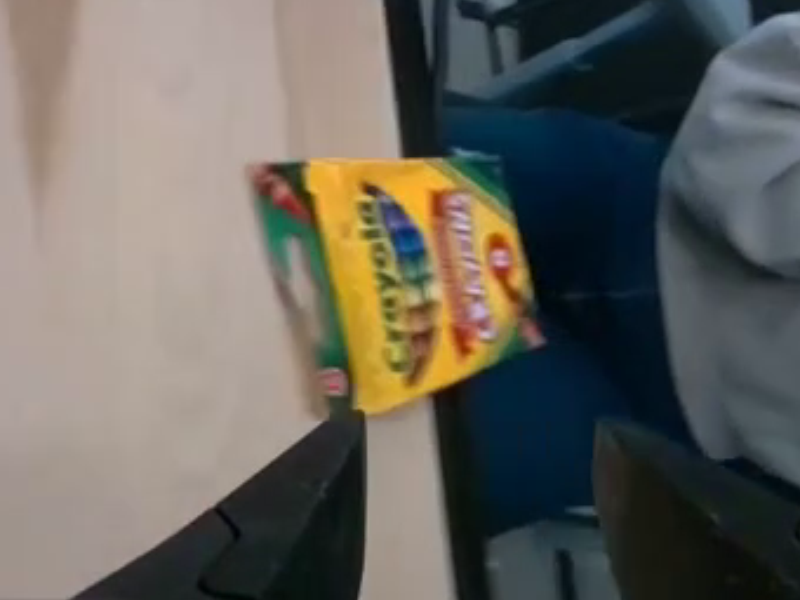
am I lined up on the near-edge crayon box at pixel (403, 281) to within 30 mm
Options: Yes | No
Yes
How far away from the viewer does the near-edge crayon box at pixel (403, 281) sit?
Options: 107 mm | 220 mm
220 mm
